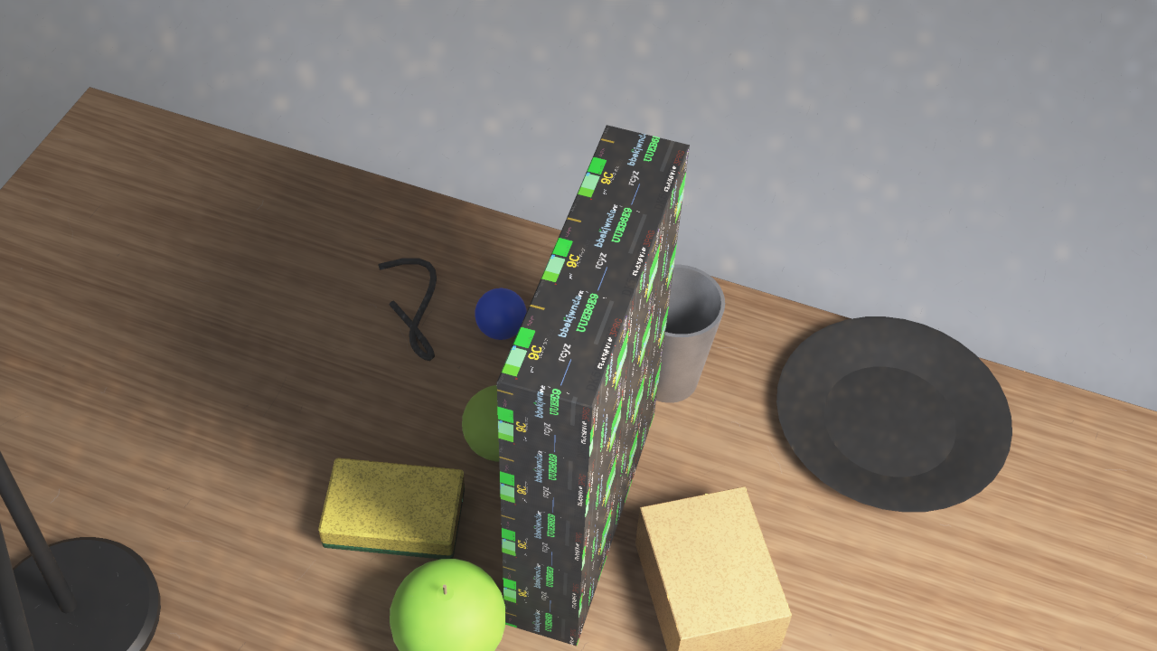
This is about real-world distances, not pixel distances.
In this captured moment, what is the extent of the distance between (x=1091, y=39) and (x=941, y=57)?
0.268m

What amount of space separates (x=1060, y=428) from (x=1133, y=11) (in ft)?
4.947

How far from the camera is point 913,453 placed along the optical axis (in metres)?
1.088

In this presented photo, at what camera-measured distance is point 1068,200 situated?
2091 mm

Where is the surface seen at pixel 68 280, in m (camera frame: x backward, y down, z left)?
(-1.173, -0.038, 0.435)

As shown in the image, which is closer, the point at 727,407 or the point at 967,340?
the point at 727,407

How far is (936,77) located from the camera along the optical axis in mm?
2248

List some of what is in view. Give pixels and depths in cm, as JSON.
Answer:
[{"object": "plate", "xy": [894, 414], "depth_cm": 110.9}, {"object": "sponge", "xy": [392, 508], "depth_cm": 101.9}]

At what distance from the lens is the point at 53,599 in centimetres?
97.6

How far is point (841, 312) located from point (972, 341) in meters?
0.185

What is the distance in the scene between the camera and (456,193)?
2064 mm

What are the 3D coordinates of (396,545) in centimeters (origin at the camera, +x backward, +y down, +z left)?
(-101.2, 16.2, 13.4)

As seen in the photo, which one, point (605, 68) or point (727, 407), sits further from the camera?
point (605, 68)

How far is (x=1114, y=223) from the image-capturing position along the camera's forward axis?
2064 millimetres

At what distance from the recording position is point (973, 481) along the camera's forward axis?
3.473ft

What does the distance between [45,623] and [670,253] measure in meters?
0.508

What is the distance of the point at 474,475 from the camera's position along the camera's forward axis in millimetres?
1069

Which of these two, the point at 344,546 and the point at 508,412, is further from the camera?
the point at 344,546
